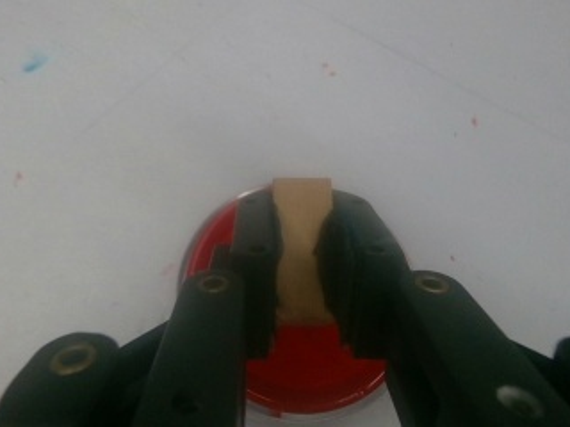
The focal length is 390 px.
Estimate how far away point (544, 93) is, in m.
0.191
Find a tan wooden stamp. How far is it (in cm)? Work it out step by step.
Position in the image: (301, 244)
Edge pixels: (301, 178), (303, 324)
Size in pixels = √((303 − 301)² + (324 − 178)²) = 146 px
Physical size ≈ 3.8 cm
Depth = focal length × physical size ÷ size in pixels = 390 × 3.8 ÷ 146 = 10.2 cm
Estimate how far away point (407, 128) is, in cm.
17.6
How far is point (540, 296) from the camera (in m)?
0.147
